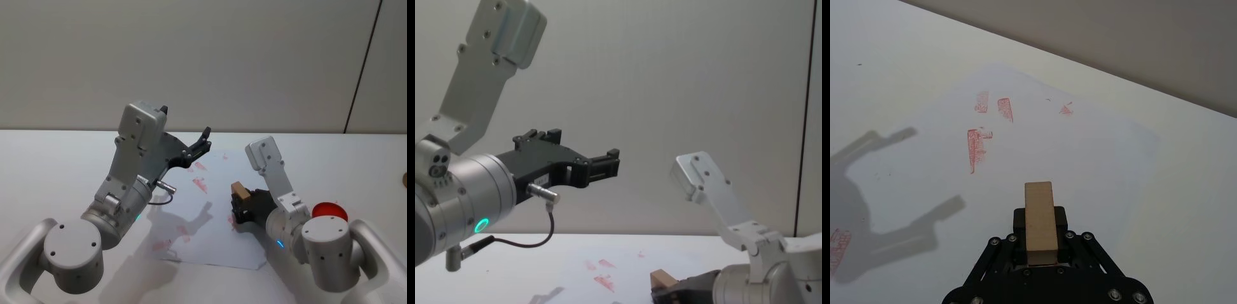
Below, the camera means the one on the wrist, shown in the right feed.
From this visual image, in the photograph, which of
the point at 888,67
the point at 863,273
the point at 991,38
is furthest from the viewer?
the point at 991,38

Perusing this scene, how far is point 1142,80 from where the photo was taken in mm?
295

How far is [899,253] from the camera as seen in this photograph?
6.35 inches

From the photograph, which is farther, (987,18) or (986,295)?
(987,18)

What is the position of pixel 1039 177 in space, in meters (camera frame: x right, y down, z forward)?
(0.006, 0.021, 0.203)

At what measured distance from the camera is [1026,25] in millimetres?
312

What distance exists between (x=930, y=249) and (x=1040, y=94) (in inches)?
6.73

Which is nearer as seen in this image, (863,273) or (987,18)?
(863,273)

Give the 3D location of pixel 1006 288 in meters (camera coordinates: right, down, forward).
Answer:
(-0.011, 0.059, 0.106)

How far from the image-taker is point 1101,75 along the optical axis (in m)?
0.28

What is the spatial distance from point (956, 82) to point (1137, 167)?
0.634 feet

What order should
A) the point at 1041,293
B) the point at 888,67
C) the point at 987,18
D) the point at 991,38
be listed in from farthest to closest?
the point at 987,18 > the point at 991,38 > the point at 888,67 > the point at 1041,293

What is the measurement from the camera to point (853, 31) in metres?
0.29

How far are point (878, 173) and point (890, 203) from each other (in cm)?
2.9

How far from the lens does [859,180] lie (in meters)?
0.19

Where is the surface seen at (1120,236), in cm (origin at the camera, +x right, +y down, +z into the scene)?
(6.4, 6.1, 18.1)

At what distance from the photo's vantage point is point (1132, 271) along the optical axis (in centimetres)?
16.7

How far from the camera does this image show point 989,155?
210 millimetres

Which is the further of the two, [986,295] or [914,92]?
[914,92]

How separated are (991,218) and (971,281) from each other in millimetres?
62

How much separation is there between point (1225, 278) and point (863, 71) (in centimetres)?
36.0

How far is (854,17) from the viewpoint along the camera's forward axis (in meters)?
0.31

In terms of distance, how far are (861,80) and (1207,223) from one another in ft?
1.10
